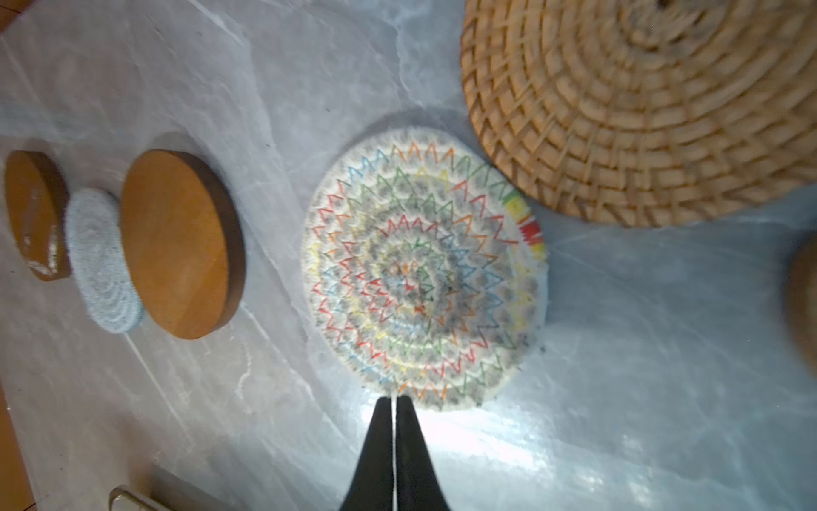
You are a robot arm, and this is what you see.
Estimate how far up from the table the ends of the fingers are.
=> 34 mm
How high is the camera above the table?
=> 110 mm
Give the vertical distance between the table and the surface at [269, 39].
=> 0 mm
